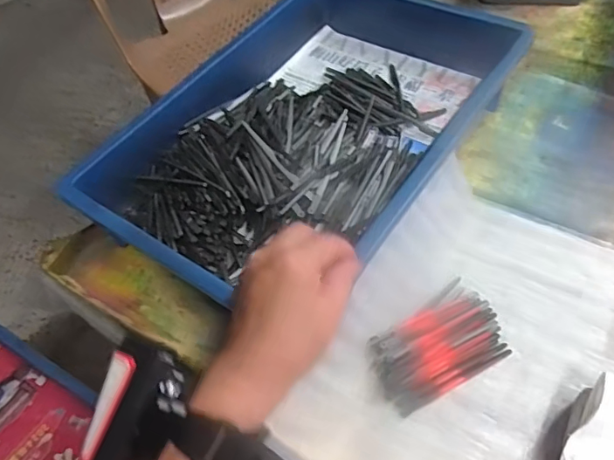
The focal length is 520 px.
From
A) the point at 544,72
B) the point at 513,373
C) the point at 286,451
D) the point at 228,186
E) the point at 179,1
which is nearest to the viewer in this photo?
the point at 286,451

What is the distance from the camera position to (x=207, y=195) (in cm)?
48.3

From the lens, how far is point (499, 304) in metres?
0.45

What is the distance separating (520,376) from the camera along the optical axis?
1.339ft

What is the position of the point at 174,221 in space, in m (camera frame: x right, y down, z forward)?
(-0.123, -0.008, 0.483)

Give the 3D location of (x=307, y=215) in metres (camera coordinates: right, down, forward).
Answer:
(0.000, -0.013, 0.468)

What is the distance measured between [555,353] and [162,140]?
422 mm

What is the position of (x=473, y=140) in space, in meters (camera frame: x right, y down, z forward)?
(0.181, -0.098, 0.563)

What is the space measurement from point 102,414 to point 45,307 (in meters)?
0.95

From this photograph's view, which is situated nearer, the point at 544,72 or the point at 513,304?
the point at 513,304

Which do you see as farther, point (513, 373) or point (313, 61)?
point (313, 61)

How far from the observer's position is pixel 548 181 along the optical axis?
0.52m

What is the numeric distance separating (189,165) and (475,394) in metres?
0.33

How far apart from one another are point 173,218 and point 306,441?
0.762 ft

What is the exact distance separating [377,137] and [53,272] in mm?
348

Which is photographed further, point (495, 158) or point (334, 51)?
point (334, 51)

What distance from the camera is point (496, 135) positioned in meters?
0.56

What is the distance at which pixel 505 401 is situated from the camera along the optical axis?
1.299ft

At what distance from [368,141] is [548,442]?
0.30 meters

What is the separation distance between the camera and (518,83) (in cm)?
60.0

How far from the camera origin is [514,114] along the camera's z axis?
0.57 m

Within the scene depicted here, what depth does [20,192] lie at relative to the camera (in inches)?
51.74

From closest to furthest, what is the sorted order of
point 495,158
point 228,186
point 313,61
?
1. point 228,186
2. point 495,158
3. point 313,61
